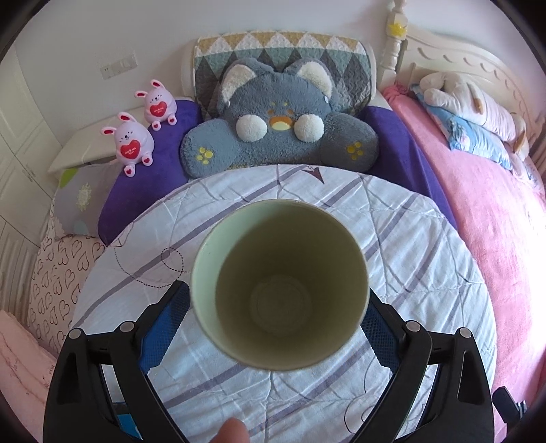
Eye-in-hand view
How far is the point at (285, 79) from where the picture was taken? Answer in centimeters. Depth: 54.5 cm.
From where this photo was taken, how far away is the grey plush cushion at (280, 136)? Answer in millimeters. It's about 624 mm away.
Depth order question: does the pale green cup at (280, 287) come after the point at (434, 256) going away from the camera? no
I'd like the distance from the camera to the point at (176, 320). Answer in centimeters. The depth is 9.2 cm.
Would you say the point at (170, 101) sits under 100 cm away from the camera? yes
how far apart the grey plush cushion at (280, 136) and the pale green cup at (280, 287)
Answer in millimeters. My estimate is 572 mm.
